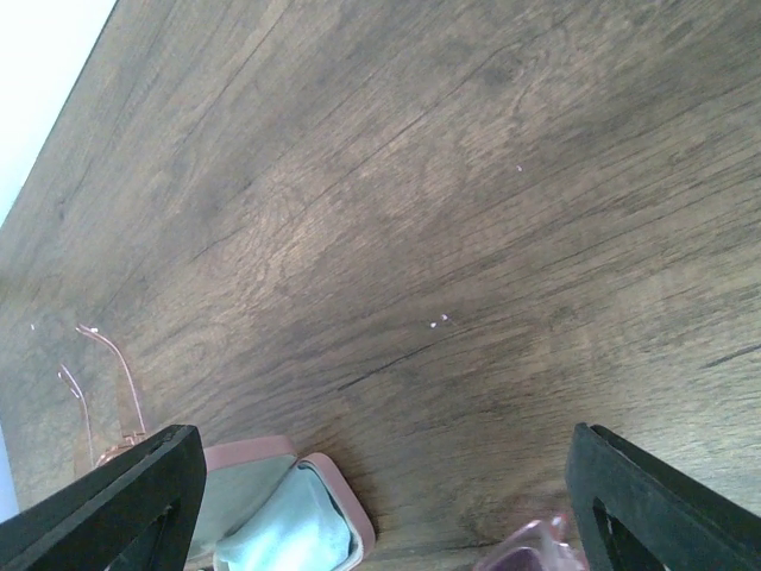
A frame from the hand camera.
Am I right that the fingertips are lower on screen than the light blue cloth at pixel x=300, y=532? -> No.
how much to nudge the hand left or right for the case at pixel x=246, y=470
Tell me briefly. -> From here, 0.079 m to the left.
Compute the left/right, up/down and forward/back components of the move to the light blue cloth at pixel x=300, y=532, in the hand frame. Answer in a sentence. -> Go 0.052 m to the left, 0.192 m down and 0.124 m forward.
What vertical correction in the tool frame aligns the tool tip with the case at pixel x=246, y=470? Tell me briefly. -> Around 0.138 m down, I think.
